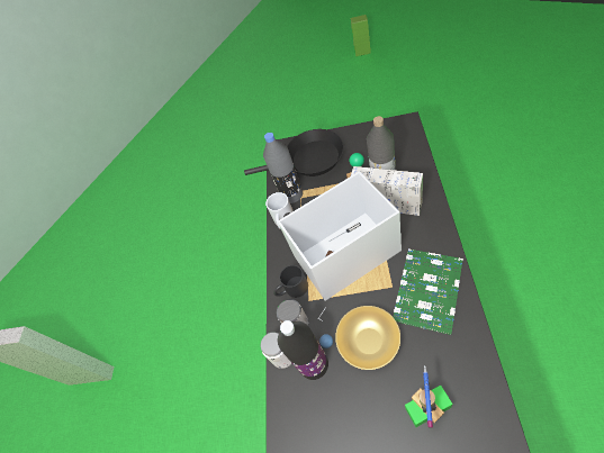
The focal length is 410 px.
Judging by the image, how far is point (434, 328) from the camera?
3.799ft

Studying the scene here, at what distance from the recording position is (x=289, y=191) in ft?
4.86

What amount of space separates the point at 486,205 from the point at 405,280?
1271 mm

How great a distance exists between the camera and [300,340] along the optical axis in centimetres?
96.5

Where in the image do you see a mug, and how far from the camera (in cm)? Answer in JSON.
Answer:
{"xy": [277, 204], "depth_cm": 148.8}

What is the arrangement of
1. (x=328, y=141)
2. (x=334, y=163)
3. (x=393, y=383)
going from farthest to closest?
1. (x=328, y=141)
2. (x=334, y=163)
3. (x=393, y=383)

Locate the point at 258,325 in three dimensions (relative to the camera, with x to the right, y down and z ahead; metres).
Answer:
(-0.232, 0.524, 2.179)

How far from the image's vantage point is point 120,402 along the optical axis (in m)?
2.12

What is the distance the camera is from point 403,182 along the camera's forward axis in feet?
4.20

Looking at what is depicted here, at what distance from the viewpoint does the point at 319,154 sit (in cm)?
163.8

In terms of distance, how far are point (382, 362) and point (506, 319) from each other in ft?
3.56

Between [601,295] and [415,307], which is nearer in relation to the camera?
[415,307]

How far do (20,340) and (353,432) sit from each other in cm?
142.5

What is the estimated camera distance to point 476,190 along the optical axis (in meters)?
2.33

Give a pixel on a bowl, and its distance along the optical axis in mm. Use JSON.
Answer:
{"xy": [368, 337], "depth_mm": 1192}

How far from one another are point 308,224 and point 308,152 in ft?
1.51

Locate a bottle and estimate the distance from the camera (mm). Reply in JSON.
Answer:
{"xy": [281, 169], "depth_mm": 1380}

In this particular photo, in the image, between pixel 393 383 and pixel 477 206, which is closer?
pixel 393 383

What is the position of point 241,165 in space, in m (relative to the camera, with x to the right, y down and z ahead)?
(-0.429, -0.430, 2.872)

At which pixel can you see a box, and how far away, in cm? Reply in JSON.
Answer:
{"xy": [397, 188], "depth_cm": 129.3}

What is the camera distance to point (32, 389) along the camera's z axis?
2.27 metres
